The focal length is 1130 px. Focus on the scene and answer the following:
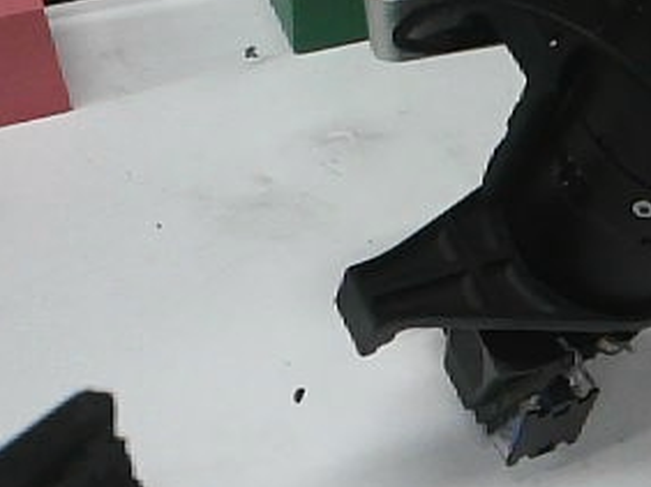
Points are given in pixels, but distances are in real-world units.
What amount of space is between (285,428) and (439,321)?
13.0 centimetres

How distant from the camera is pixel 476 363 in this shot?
1.199ft

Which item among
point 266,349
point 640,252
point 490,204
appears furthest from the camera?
point 266,349

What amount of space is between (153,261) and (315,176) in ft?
0.253

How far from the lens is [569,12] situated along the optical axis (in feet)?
0.952

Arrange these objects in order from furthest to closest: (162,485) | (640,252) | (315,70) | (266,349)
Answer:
(315,70)
(266,349)
(162,485)
(640,252)

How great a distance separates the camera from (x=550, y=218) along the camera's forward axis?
0.959 ft

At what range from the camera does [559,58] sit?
0.904 ft

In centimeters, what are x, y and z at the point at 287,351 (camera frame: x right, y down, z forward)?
(-1.4, 4.1, 42.8)

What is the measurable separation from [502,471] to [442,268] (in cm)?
12.6

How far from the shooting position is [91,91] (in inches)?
20.24

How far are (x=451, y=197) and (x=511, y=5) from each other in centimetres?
18.6

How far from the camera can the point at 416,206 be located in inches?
18.58

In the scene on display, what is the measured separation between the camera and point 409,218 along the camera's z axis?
46.8 centimetres

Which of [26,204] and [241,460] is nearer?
[241,460]

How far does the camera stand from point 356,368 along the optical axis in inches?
16.65

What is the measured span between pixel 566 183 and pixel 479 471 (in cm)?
14.8

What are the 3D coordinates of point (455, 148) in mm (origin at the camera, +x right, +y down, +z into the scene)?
(57, -41, 492)

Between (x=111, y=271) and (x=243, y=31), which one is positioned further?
(x=243, y=31)

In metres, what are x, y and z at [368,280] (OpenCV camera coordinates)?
(0.011, 0.010, 0.295)

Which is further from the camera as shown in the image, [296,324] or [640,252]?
[296,324]

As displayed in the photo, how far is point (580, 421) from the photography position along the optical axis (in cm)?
38.0

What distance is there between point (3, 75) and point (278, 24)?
12.9cm
